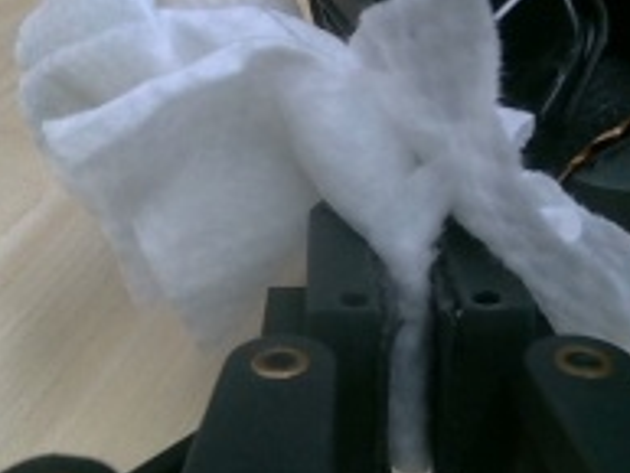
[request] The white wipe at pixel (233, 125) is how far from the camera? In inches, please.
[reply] 3.9 in.
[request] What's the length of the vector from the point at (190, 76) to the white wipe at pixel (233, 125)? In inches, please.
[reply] 0.4 in.
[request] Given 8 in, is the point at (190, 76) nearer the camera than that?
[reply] Yes.
